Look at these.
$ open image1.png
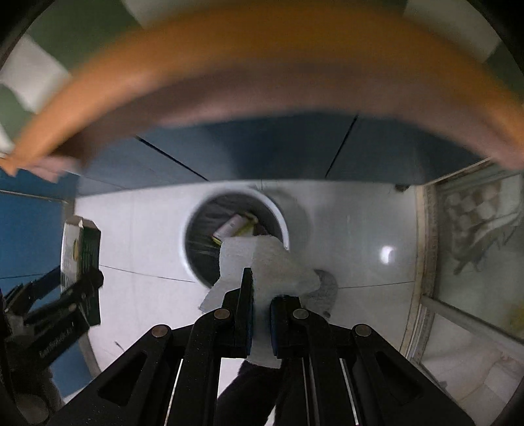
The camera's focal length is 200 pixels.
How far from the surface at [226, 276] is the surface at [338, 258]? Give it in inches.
21.5
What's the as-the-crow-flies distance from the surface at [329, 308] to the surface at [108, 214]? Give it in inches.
38.9
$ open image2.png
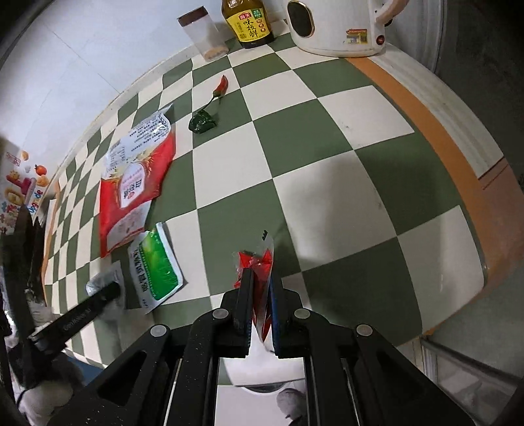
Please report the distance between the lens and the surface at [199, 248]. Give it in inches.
7.0
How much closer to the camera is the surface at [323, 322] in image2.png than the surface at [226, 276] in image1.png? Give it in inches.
3.1
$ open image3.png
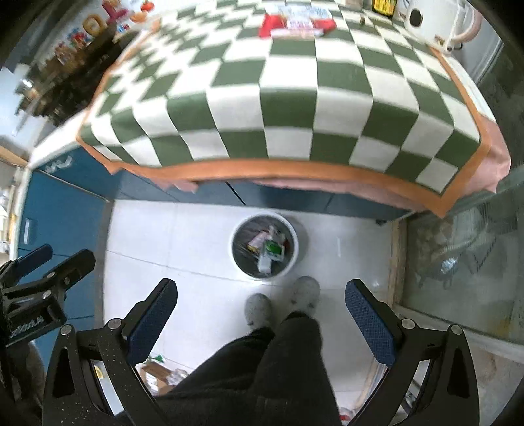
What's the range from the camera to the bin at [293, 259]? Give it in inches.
27.7
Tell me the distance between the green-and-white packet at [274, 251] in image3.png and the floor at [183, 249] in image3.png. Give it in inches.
19.2
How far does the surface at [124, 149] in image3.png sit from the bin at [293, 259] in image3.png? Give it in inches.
24.0
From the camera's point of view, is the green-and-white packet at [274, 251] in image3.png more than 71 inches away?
Nope.
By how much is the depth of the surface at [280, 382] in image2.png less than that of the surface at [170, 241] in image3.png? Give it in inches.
35.6
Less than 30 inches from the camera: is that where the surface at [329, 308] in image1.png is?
Yep.
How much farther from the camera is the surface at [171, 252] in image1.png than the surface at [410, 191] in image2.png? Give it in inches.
21.3
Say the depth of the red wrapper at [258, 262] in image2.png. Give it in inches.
5.0
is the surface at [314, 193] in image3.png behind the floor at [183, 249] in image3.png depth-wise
Nope.
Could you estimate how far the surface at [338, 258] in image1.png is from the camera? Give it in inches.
24.2
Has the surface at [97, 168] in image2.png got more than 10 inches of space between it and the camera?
Yep.
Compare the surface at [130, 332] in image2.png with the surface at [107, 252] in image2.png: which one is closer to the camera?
surface at [130, 332] in image2.png
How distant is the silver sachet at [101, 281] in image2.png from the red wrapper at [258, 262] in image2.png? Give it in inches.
8.9
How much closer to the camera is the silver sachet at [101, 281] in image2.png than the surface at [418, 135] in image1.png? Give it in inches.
1.4
